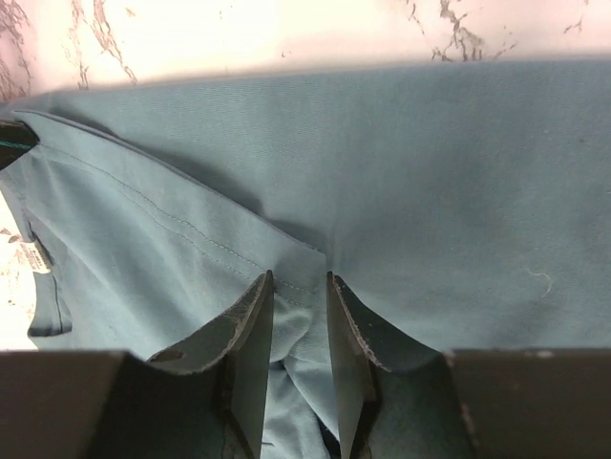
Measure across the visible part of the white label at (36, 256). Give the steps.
Actual size: about 2.4 cm
Endpoints: (28, 243), (45, 272)
Size in pixels = sqrt((45 - 28)^2 + (272 - 243)^2) = 34 px
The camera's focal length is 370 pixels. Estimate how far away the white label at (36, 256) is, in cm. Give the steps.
Distance from the camera = focal length * actual size / size in pixels = 370 * 2.4 / 34 = 26.1 cm
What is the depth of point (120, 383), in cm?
3.3
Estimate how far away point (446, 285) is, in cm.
13.5
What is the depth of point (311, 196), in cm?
14.6
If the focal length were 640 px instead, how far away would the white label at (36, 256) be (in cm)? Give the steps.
Distance from the camera = focal length * actual size / size in pixels = 640 * 2.4 / 34 = 45.2 cm
